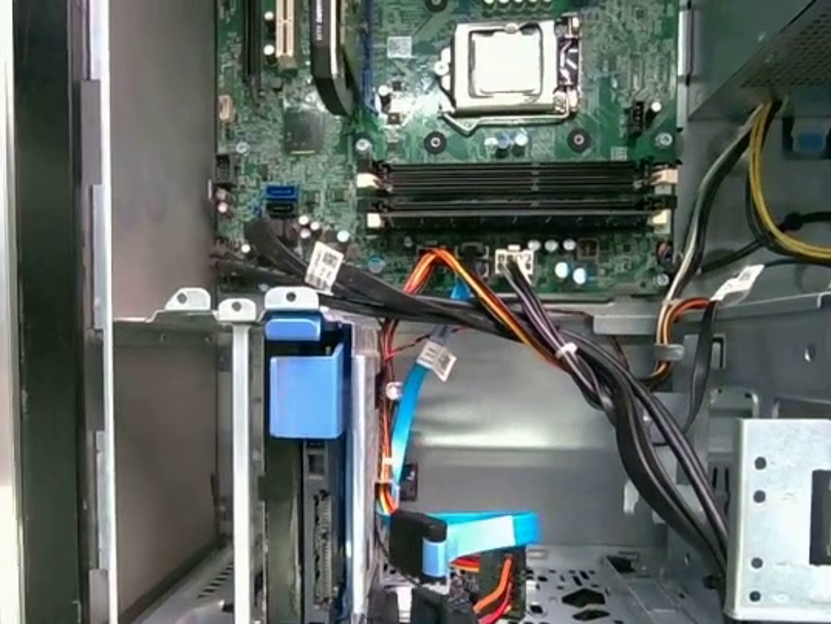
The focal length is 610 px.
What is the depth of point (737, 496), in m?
0.18
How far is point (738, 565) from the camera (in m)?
0.18
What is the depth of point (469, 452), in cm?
34.9
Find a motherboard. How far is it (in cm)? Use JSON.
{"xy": [492, 130], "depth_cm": 32.2}
